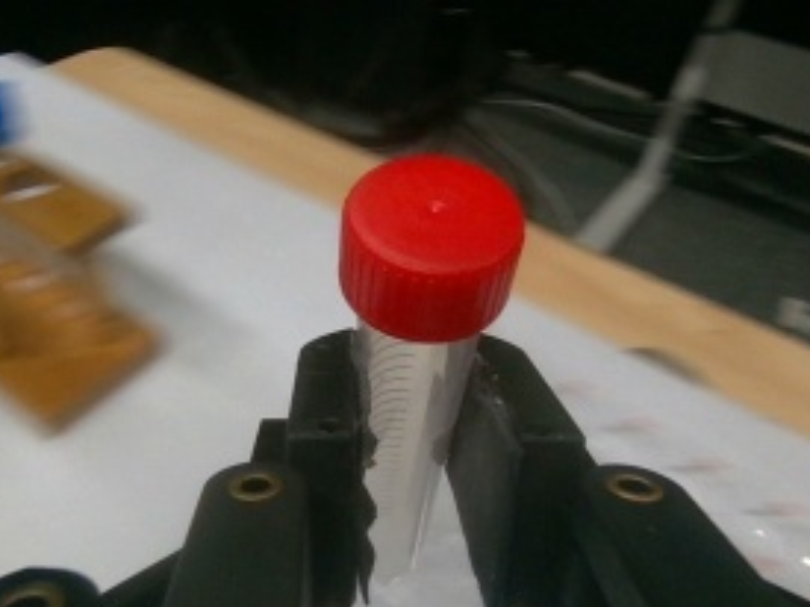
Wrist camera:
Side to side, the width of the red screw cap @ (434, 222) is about 1.6 centimetres.
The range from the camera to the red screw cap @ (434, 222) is 5.9 centimetres.
